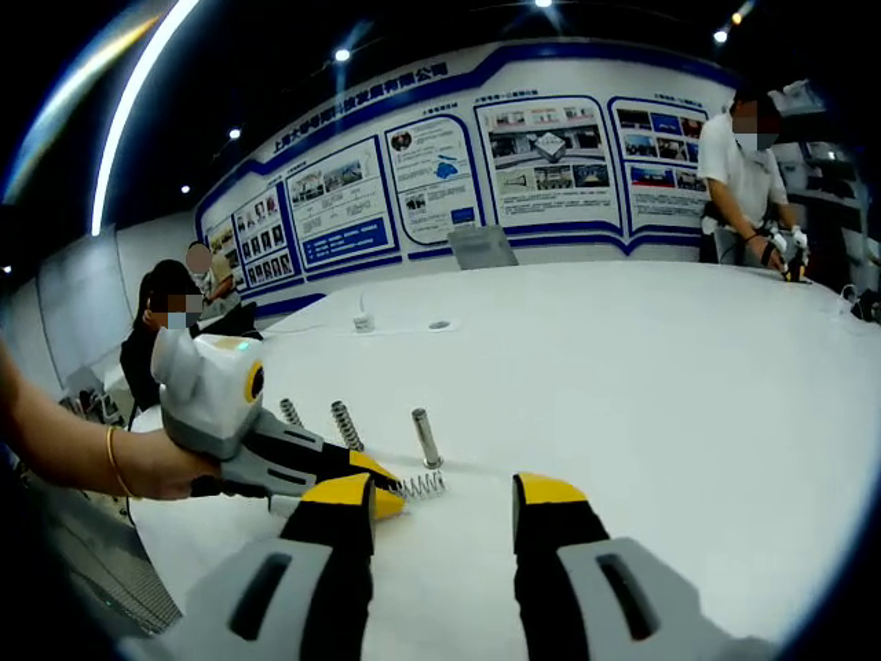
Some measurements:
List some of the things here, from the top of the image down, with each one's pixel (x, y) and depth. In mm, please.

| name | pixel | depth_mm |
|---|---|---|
| gray chair | [483, 247] | 1526 |
| silver metal bolt | [434, 460] | 234 |

